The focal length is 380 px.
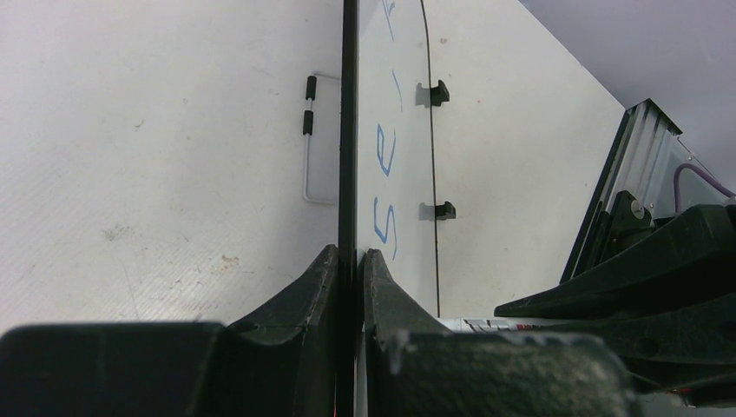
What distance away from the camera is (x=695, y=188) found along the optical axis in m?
0.660

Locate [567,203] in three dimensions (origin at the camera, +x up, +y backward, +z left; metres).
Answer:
(0.014, -0.533, -0.287)

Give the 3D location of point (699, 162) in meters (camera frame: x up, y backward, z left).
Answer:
(0.093, -0.684, -0.615)

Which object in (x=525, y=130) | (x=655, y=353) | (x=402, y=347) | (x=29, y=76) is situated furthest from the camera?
(x=525, y=130)

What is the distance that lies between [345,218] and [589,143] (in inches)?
23.00

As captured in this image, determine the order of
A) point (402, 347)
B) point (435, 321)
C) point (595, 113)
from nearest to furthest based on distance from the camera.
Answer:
1. point (402, 347)
2. point (435, 321)
3. point (595, 113)

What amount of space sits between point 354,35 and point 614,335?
0.176 meters

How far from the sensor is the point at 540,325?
21.1 centimetres

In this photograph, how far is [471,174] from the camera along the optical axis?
48.0 centimetres

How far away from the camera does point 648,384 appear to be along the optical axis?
0.623 feet

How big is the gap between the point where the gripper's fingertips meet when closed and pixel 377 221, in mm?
21

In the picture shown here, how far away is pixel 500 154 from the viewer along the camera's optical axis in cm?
50.5

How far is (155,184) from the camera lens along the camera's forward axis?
0.341 m

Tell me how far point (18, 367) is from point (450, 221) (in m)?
0.439

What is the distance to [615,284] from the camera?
17.9 centimetres

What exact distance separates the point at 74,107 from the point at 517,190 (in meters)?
0.498

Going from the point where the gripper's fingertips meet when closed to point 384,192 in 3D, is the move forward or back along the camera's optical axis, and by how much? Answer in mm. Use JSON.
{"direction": "forward", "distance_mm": 33}

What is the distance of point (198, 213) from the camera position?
350 millimetres

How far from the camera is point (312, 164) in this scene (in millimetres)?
402

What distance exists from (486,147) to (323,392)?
1.541 feet

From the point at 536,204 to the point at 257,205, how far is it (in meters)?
0.368

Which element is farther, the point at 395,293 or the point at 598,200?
the point at 598,200

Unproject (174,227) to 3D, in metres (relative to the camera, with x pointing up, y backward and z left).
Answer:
(-0.013, -0.340, 0.174)

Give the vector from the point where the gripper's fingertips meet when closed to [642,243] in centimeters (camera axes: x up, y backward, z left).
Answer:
(0.3, -2.5, -13.5)

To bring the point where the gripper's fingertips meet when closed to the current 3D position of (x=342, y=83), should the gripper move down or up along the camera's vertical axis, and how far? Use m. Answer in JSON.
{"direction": "up", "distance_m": 0.065}

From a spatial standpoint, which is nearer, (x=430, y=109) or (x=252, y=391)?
(x=252, y=391)

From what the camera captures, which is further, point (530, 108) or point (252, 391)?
point (530, 108)
